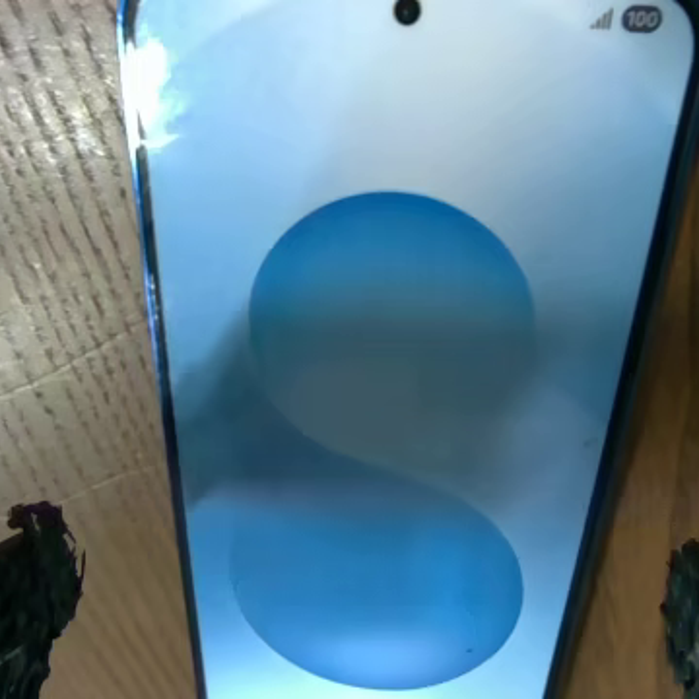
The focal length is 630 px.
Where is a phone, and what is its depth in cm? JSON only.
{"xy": [414, 156], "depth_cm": 8.6}
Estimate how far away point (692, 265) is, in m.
0.097
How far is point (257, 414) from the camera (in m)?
0.105
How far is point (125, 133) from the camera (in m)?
0.095
